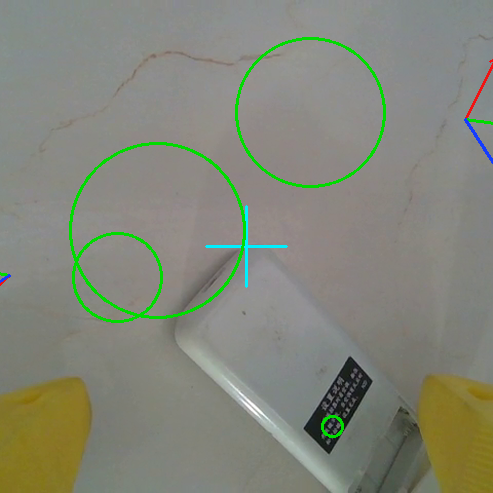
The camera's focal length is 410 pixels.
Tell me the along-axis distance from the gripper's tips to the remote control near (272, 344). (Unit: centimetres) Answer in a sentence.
Along the tool axis, the remote control near (272, 344) sits beyond the tool tip by 5.7 centimeters.
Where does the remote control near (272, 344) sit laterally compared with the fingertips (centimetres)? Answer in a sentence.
Seen from the wrist camera, the remote control near (272, 344) is offset from the fingertips by 0.8 centimeters right.
